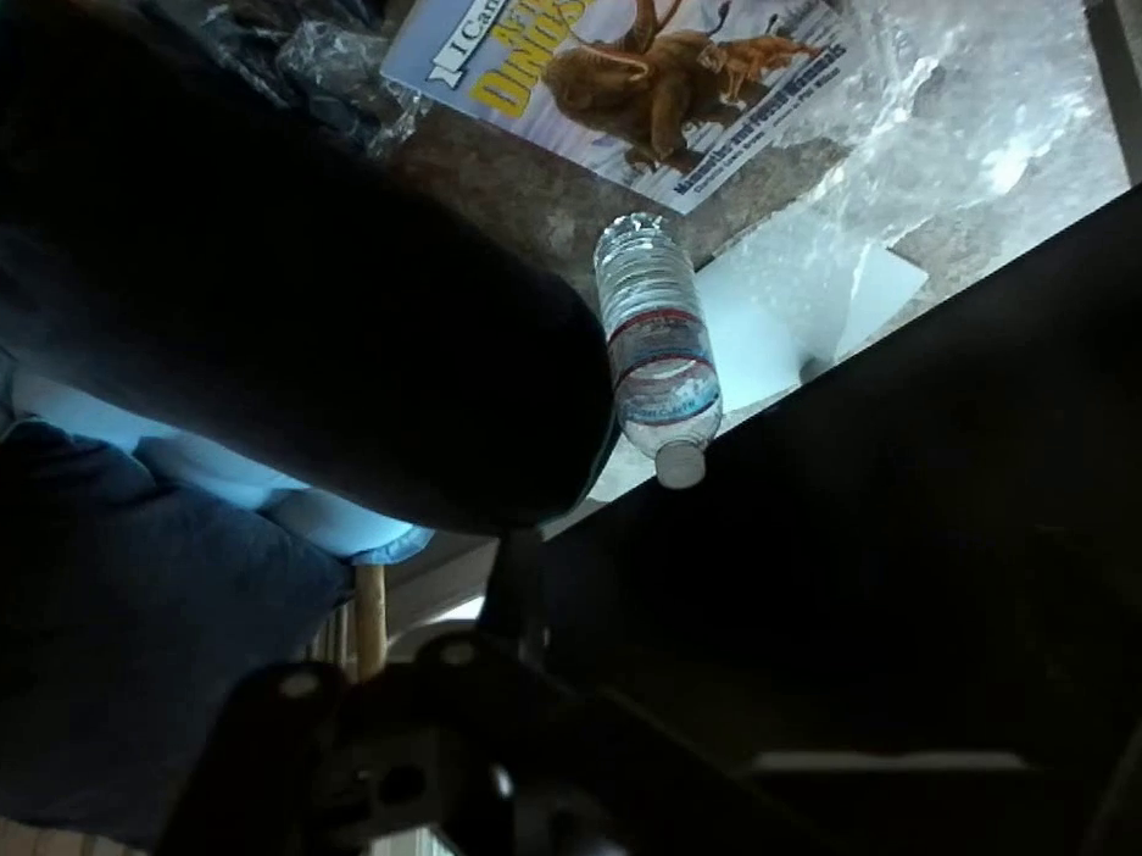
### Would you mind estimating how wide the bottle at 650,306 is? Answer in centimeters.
6.1 centimeters or so.

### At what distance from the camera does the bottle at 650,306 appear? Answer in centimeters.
Approximately 55.2 centimeters.

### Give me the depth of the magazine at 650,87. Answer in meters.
It's 0.503 meters away.

